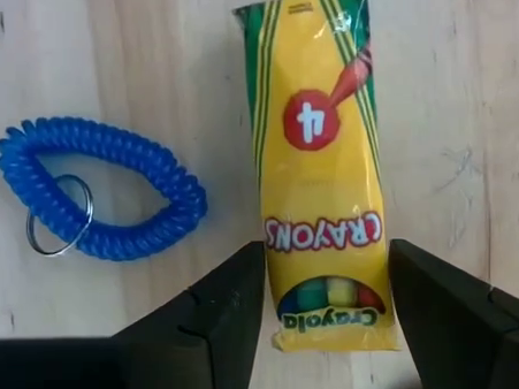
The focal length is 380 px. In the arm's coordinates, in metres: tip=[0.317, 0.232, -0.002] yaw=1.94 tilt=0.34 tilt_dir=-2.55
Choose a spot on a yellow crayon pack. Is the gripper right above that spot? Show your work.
Yellow crayon pack: pixel (319, 166)
Spot straight below the gripper: (335, 262)
Offset right in the picture ≈ -0.005 m
Offset up in the picture ≈ 0.027 m
Picture right, in the arm's axes = (cos(yaw), sin(yaw)) = (cos(1.94), sin(1.94)) = (-0.361, 0.933)
Picture up, in the arm's axes = (-sin(yaw), cos(yaw)) = (-0.933, -0.361)
Move = offset right * picture right + offset up * picture up = -0.005 * (-0.361, 0.933) + 0.027 * (-0.933, -0.361) = (-0.023, -0.014) m
Goal = tip + move = (0.317, 0.232) + (-0.023, -0.014) = (0.294, 0.218) m
Length of the move = sqrt((-0.023)^2 + (-0.014)^2) = 0.027 m
Lined up (within 0.02 m)? 0.027 >= 0.02, so no
